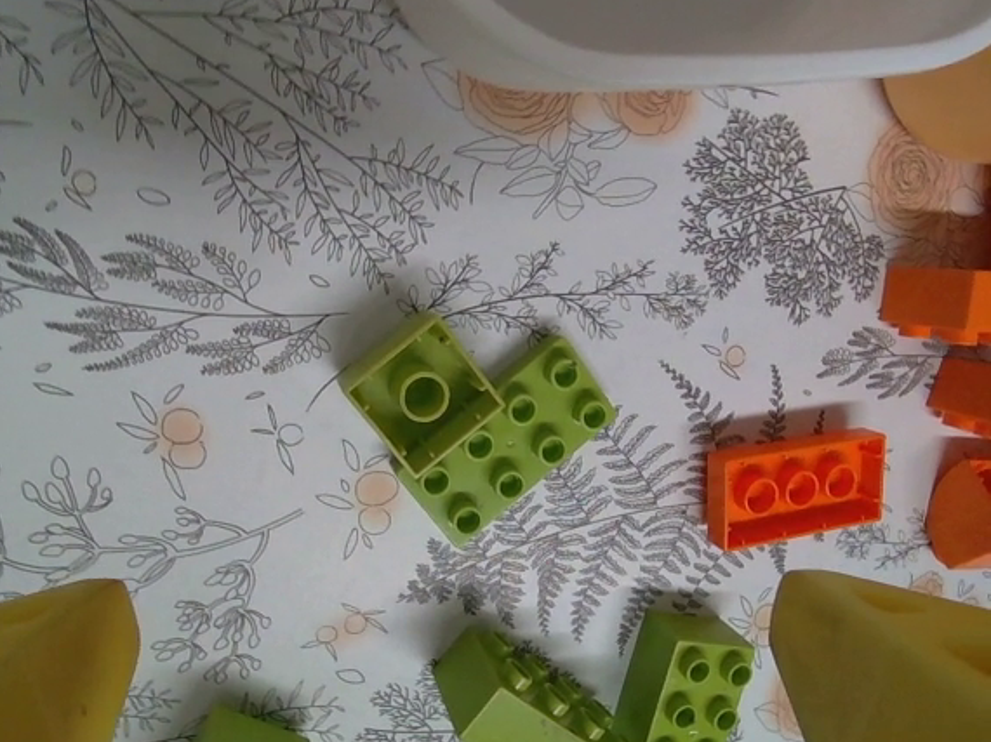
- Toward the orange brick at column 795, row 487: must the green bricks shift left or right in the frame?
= right
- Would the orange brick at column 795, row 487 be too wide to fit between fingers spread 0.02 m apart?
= Yes.
